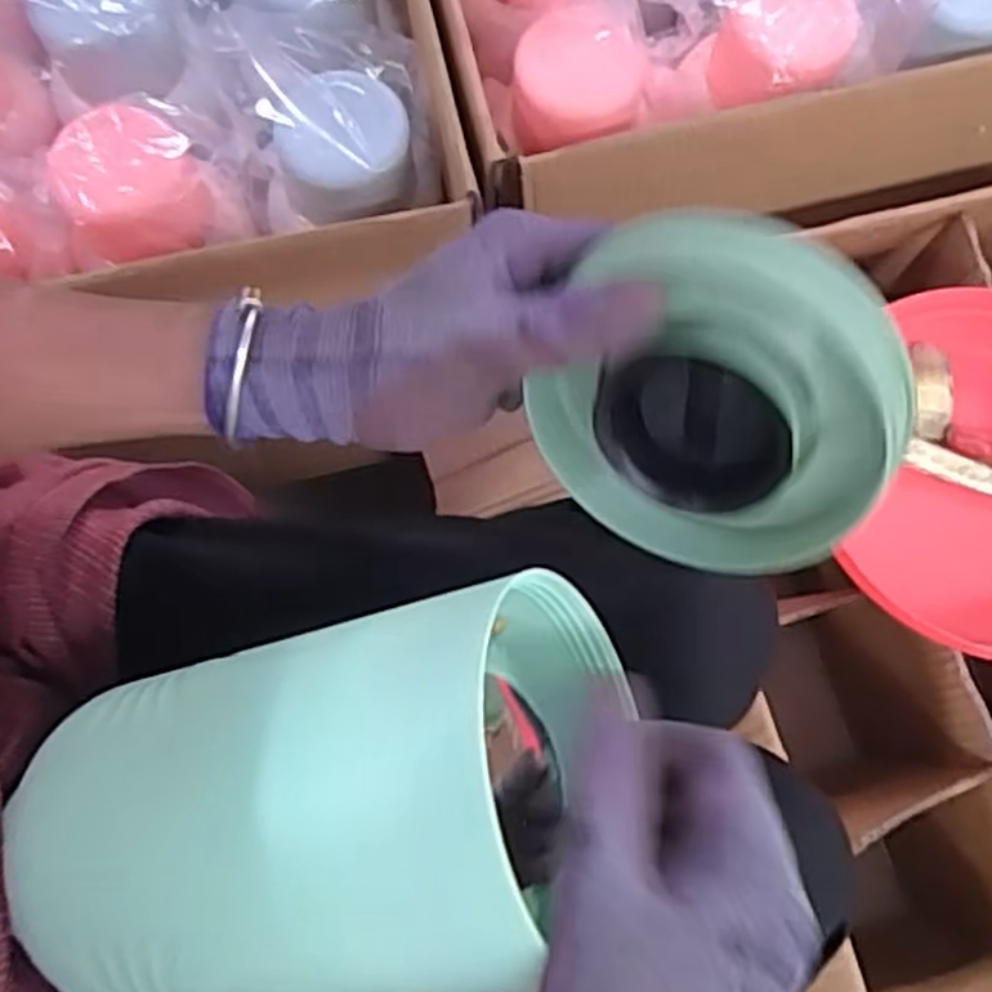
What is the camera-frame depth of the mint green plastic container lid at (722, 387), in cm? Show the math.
Opposite edges: (523, 392), (912, 392)
True span parallel to the image plane ~ 12.9 cm
Apparent span = 912 - 523 = 389 px
Focal length ~ 950 px
Distance from the camera = focal length * true span / apparent span = 950 * 12.9 / 389 = 31.5 cm
